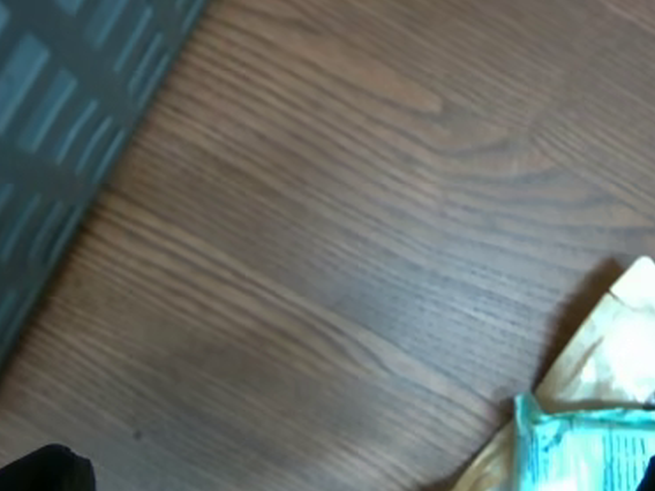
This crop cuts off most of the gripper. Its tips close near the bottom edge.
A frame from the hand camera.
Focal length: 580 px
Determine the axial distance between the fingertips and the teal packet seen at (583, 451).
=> 12.1 cm
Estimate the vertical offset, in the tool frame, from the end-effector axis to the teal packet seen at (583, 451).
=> down 10.7 cm
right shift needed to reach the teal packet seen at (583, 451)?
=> yes
